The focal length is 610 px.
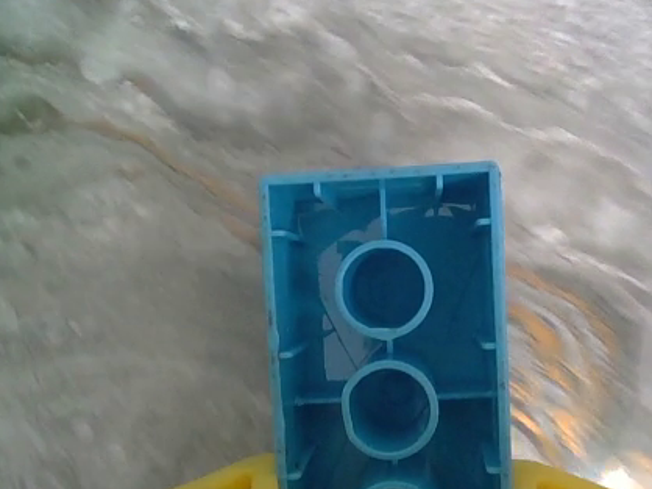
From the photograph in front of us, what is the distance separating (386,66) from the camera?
118 mm

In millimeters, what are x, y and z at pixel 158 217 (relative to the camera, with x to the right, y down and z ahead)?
(-30, -5, 113)

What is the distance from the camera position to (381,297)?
0.086 m

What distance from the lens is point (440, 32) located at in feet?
0.391

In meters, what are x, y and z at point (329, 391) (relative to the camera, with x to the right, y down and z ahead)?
(0.001, 0.022, 0.090)

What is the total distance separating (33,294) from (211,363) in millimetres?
33

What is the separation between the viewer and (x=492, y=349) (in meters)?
0.078

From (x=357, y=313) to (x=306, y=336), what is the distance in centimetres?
1.2

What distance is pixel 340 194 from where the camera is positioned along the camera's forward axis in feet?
0.289

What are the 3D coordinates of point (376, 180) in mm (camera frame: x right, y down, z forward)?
(7, -9, 82)

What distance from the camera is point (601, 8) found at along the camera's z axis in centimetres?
12.2

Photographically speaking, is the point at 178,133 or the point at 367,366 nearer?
the point at 367,366

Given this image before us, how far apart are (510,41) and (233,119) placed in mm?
57

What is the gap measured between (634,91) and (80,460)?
12.7 centimetres

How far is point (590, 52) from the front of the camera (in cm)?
12.1

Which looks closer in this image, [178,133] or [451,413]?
[451,413]

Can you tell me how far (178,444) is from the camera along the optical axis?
11.1 centimetres

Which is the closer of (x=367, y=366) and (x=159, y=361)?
(x=367, y=366)

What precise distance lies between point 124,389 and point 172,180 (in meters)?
0.038

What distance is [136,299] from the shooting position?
0.112 metres

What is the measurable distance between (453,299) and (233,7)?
0.227 ft
